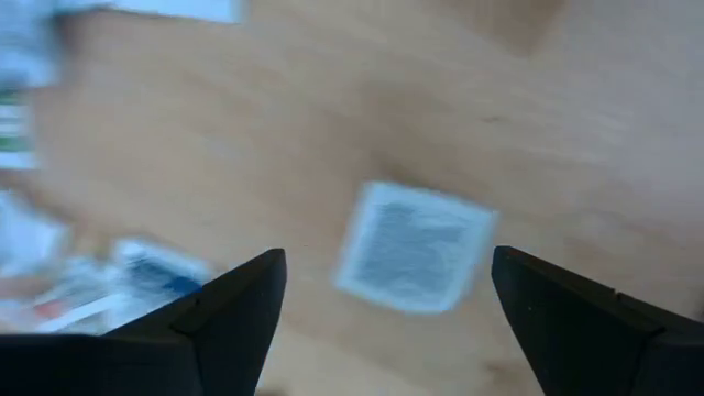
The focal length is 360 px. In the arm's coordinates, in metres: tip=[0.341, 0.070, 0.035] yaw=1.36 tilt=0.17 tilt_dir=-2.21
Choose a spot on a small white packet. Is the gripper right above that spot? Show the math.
Small white packet: at (421, 231)
Spot straight below the gripper: (394, 217)
Error right in the image ≈ 0.010 m
Error up in the image ≈ -0.005 m
Image right, in the arm's axes = (cos(yaw), sin(yaw)) = (cos(1.36), sin(1.36)) = (0.209, 0.978)
Image up, in the arm's axes = (-sin(yaw), cos(yaw)) = (-0.978, 0.209)
Move = error right × image right + error up × image up = 0.010 × (0.209, 0.978) + (-0.005) × (-0.978, 0.209) = (0.007, 0.009) m
Target = tip + move = (0.341, 0.070) + (0.007, 0.009) = (0.348, 0.079) m
Length of the move = √(0.007² + 0.009²) = 0.011 m
Lined up (within 0.02 m)? 0.011 < 0.02, so yes
